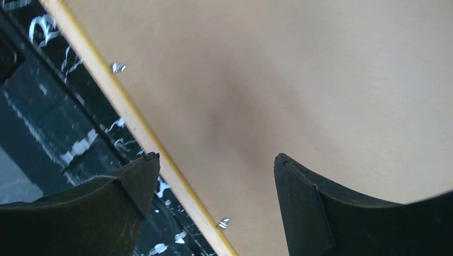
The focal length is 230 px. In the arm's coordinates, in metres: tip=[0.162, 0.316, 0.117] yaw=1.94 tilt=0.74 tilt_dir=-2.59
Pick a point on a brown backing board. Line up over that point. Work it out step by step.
Brown backing board: at (309, 79)
Where the gripper would land: (232, 133)
Offset right in the picture ≈ 0.075 m
Offset up in the picture ≈ 0.056 m
Picture right, in the arm's axes = (cos(yaw), sin(yaw)) = (cos(1.94), sin(1.94)) = (-0.361, 0.933)
Picture up, in the arm's axes = (-sin(yaw), cos(yaw)) = (-0.933, -0.361)
Move = offset right × picture right + offset up × picture up = 0.075 × (-0.361, 0.933) + 0.056 × (-0.933, -0.361) = (-0.079, 0.050) m
New position = tip + move = (0.162, 0.316) + (-0.079, 0.050) = (0.083, 0.366) m
Distance to move = √((-0.079)² + 0.050²) = 0.093 m
Already lined up (within 0.02 m)? 0.093 ≥ 0.02, so no
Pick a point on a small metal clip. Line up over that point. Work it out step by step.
Small metal clip: at (118, 66)
Where the gripper would land: (232, 133)
Offset right in the picture ≈ -0.120 m
Offset up in the picture ≈ 0.070 m
Picture right, in the arm's axes = (cos(yaw), sin(yaw)) = (cos(1.94), sin(1.94)) = (-0.361, 0.933)
Picture up, in the arm's axes = (-sin(yaw), cos(yaw)) = (-0.933, -0.361)
Move = offset right × picture right + offset up × picture up = -0.120 × (-0.361, 0.933) + 0.070 × (-0.933, -0.361) = (-0.022, -0.137) m
New position = tip + move = (0.162, 0.316) + (-0.022, -0.137) = (0.140, 0.179) m
Distance to move = √((-0.022)² + (-0.137)²) = 0.139 m
Already lined up (within 0.02 m)? 0.139 ≥ 0.02, so no
